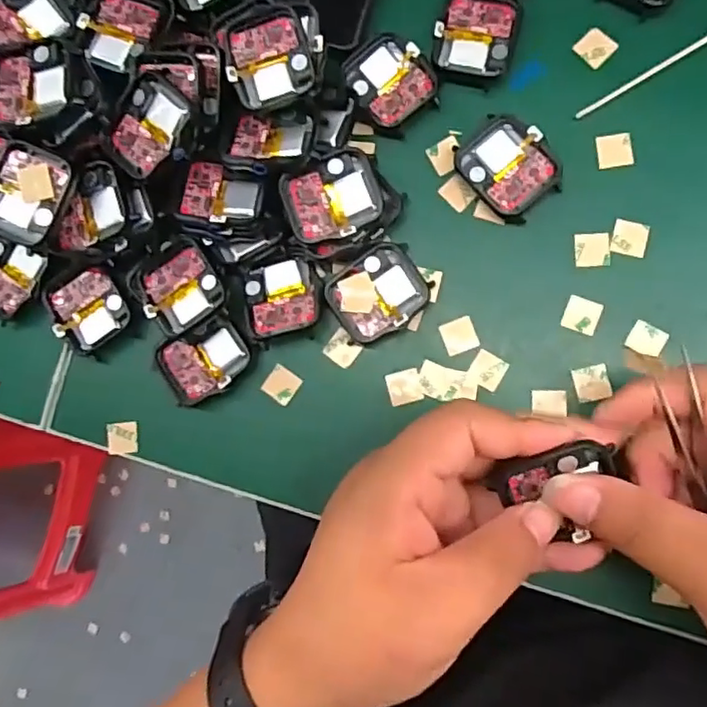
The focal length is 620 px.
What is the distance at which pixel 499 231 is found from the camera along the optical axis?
29.2 centimetres

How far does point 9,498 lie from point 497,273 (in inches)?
46.15

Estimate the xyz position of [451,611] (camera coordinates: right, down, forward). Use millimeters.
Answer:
(33, 88, 211)

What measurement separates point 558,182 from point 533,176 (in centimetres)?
1.2

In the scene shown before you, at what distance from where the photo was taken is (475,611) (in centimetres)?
21.3

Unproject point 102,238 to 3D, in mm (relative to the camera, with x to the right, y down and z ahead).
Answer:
(-114, -52, 285)

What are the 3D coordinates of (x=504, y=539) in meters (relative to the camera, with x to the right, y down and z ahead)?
(0.054, 0.067, 0.222)

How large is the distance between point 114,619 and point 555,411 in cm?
101.9

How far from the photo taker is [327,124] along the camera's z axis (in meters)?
0.286

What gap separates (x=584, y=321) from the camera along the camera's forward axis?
0.283m

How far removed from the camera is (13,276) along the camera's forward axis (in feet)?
1.051

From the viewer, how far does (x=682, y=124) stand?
282 millimetres

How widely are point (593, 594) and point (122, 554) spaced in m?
0.958

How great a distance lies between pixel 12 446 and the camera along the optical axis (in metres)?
0.808

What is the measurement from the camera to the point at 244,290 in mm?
299

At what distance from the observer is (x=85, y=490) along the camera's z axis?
96.9 centimetres

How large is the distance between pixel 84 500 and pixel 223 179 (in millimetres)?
842

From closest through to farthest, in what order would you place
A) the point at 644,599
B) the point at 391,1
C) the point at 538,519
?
the point at 538,519 < the point at 644,599 < the point at 391,1

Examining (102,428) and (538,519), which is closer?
(538,519)

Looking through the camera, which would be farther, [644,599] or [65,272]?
[65,272]

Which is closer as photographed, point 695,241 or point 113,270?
point 695,241

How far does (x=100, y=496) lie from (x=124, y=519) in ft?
0.183

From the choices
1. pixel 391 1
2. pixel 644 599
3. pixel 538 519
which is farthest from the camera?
pixel 391 1
